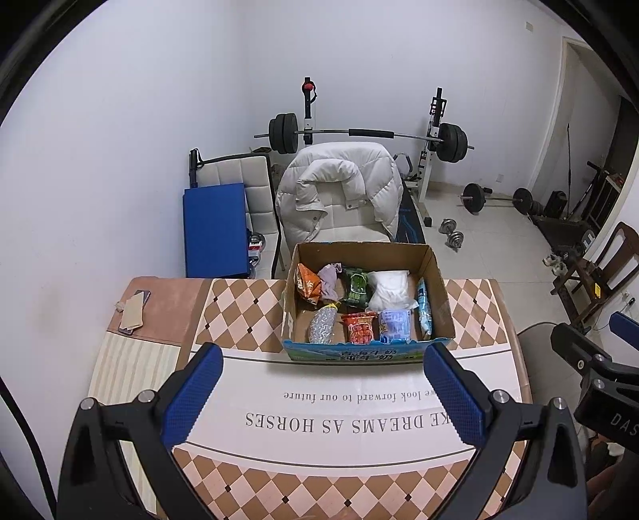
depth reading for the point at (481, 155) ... 1826 mm
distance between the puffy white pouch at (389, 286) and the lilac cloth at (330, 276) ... 142 mm
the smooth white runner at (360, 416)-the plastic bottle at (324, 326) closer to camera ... The smooth white runner
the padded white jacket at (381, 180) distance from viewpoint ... 1029 mm
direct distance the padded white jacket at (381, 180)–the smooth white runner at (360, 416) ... 946 mm
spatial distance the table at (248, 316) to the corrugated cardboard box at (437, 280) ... 455 mm
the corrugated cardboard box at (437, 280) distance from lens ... 508 mm
